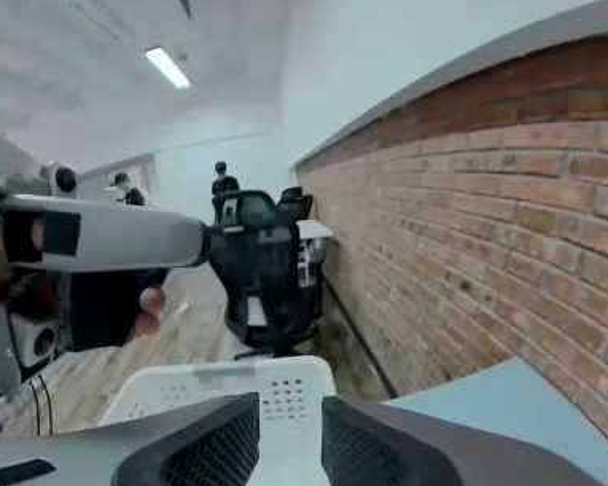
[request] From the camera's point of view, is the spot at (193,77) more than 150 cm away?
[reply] yes
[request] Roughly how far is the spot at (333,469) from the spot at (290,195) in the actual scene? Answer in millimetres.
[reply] ~2830 mm
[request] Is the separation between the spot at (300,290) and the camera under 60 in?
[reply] yes
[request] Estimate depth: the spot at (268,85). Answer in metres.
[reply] ~3.498 m
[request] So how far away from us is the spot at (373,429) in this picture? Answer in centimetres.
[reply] ~6.5 cm
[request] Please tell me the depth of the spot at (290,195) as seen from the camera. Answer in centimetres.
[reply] ~282.4 cm
